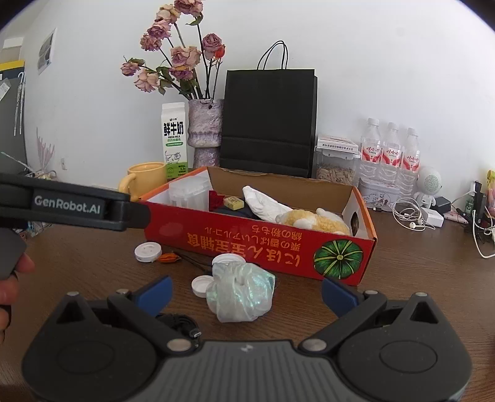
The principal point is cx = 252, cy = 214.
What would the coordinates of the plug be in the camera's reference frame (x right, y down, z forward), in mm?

[-57, 93, 191]

